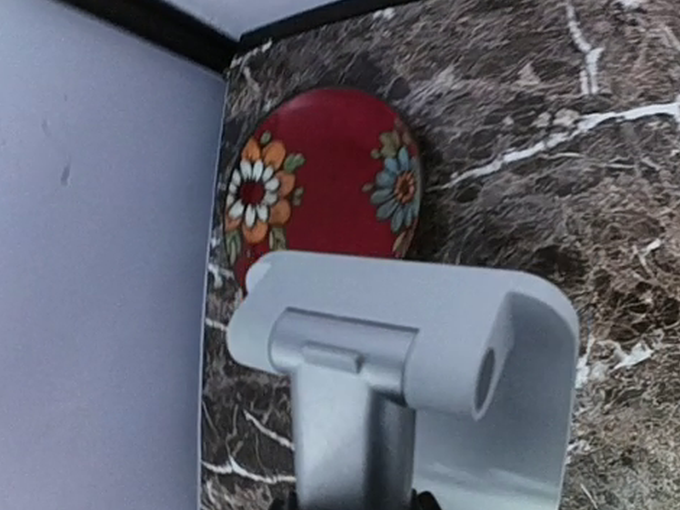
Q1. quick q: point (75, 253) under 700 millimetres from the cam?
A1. Yep

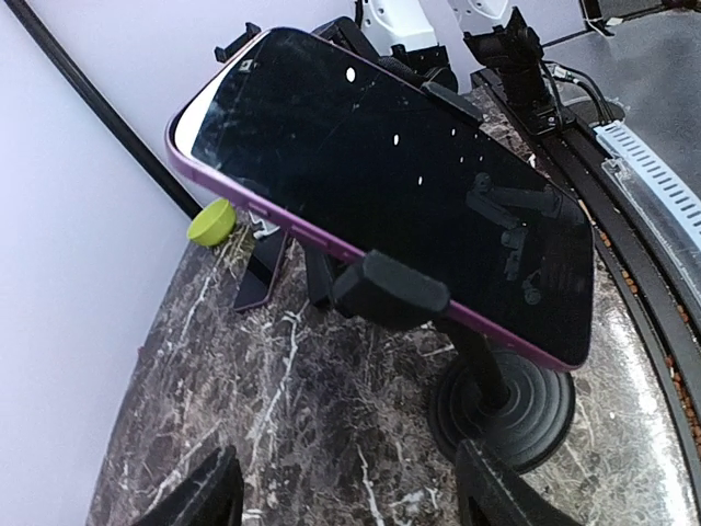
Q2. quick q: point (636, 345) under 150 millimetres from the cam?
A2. Nope

